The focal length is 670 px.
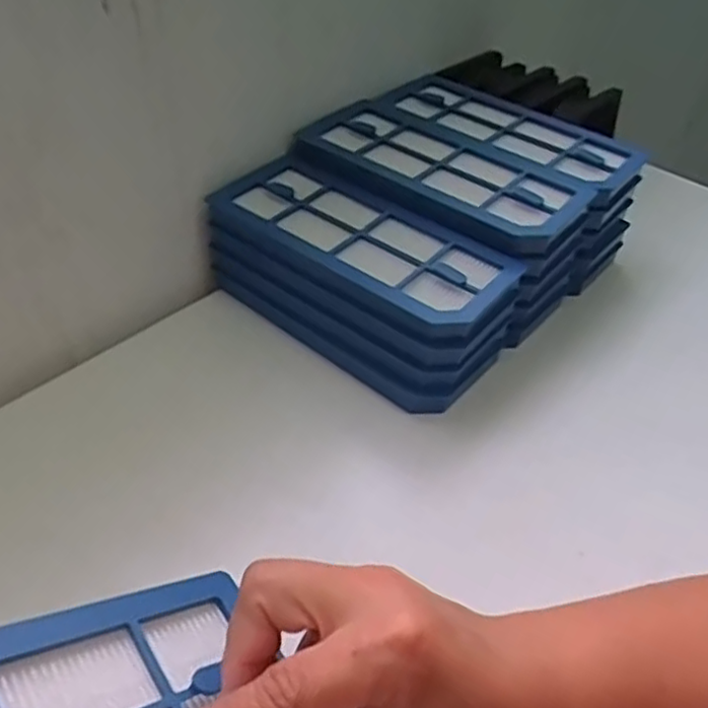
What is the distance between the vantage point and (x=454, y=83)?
1.916ft

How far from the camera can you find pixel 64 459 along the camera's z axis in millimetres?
589

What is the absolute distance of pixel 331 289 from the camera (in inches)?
17.18

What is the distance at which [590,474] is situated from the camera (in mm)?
884

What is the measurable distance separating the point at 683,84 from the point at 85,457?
53.2 centimetres

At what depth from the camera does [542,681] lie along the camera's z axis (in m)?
0.23

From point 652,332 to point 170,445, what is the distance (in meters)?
0.54

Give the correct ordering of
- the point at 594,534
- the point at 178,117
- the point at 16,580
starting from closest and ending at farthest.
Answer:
1. the point at 178,117
2. the point at 16,580
3. the point at 594,534

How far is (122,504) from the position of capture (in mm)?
606

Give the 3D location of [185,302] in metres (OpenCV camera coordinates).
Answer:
(-0.126, -0.038, 0.504)

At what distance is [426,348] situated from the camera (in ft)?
1.33

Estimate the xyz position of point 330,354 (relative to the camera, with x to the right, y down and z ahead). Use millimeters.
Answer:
(-16, 0, 461)

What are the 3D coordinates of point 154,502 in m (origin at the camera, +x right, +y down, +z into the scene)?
(-0.180, 0.134, 0.609)

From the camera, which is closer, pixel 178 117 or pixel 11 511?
pixel 178 117

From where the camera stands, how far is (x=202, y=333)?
22.25 inches

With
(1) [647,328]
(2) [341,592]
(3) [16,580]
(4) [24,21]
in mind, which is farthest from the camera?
(1) [647,328]

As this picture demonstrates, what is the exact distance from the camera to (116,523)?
60.6 centimetres

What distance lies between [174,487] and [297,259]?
0.905 feet

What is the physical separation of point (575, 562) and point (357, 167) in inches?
26.58

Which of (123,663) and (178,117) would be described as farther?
(178,117)

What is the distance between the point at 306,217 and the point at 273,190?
35mm

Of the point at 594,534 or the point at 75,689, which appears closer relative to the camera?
the point at 75,689

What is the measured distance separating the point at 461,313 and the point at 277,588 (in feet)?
0.74
